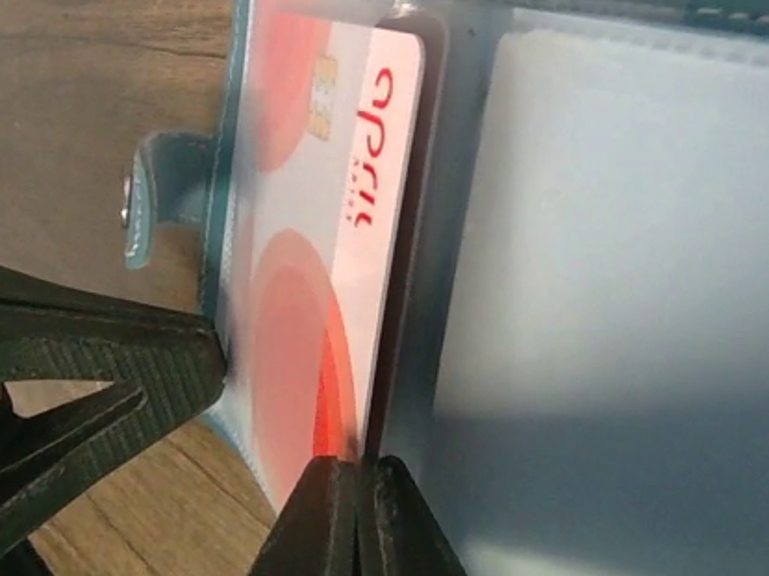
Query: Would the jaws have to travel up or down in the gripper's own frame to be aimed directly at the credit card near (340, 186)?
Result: up
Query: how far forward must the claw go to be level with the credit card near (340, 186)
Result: 0.018 metres
